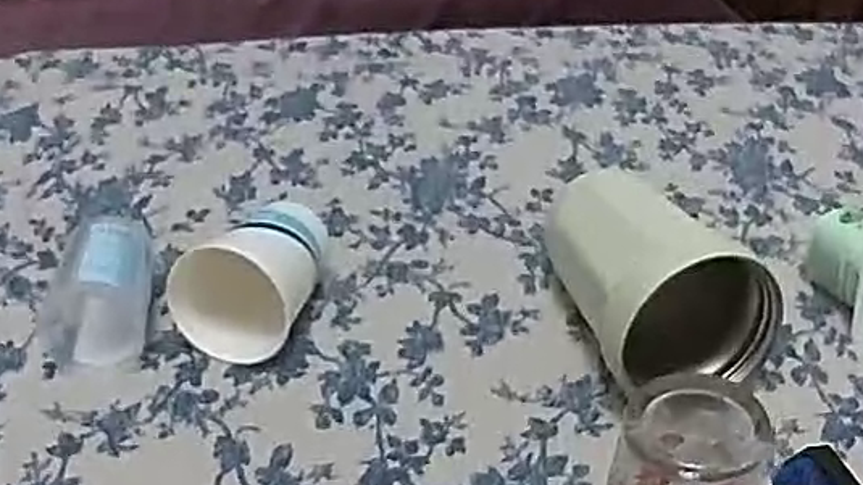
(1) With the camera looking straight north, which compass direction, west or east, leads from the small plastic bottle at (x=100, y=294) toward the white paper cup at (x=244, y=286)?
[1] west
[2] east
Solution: [2] east
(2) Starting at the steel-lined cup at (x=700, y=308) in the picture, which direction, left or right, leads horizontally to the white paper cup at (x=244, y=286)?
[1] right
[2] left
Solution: [2] left
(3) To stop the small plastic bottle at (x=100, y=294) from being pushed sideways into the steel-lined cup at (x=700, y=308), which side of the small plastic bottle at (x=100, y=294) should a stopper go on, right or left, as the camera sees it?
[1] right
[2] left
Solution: [1] right
